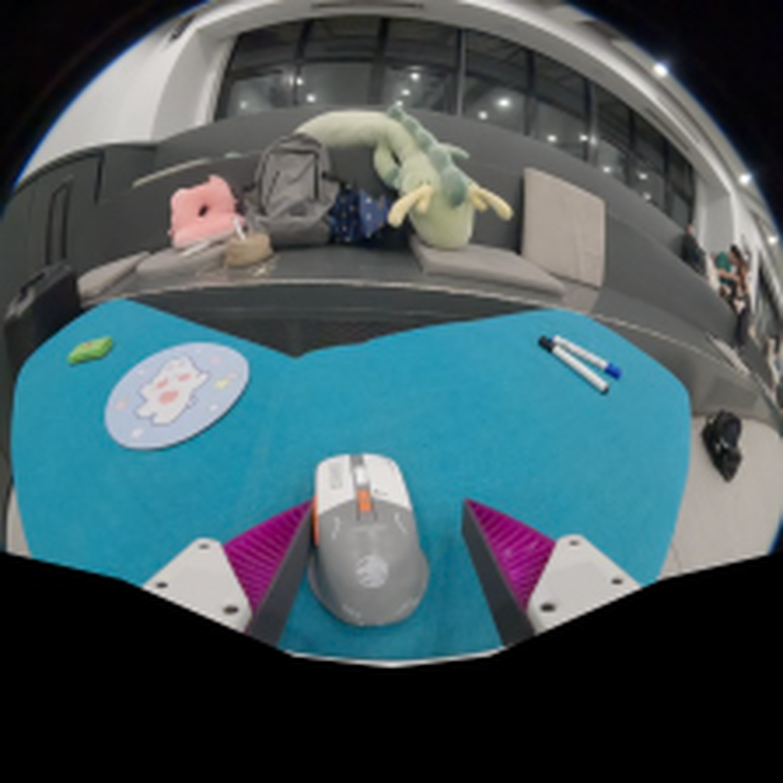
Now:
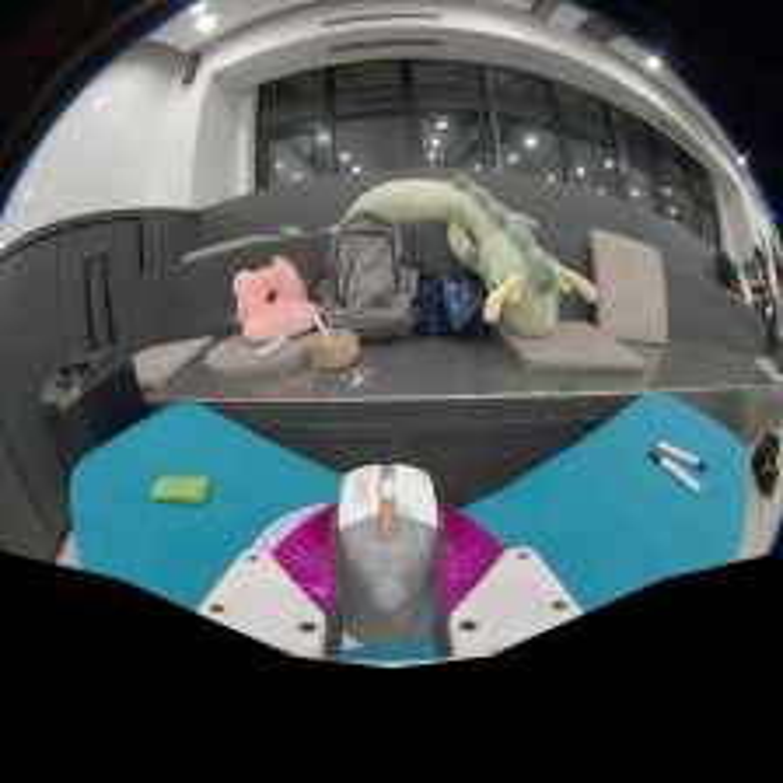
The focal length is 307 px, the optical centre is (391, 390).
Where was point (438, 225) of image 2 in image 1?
[367, 148]
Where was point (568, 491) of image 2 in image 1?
[426, 350]
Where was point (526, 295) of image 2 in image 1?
[435, 206]
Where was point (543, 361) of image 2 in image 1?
[444, 265]
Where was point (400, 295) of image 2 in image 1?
[317, 205]
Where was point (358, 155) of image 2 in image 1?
[318, 94]
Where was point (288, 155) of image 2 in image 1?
[253, 93]
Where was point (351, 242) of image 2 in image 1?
[279, 159]
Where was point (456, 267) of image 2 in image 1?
[378, 185]
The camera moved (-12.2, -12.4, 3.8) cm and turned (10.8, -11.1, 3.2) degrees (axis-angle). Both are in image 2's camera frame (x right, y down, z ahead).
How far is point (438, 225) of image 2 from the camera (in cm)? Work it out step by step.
In image 1: (367, 148)
Lens distortion: too large to triangulate
Depth by eye ≈ 98.9 cm
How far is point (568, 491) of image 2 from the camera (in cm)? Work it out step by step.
In image 1: (426, 350)
Lens distortion: too large to triangulate
Depth by eye ≈ 36.3 cm
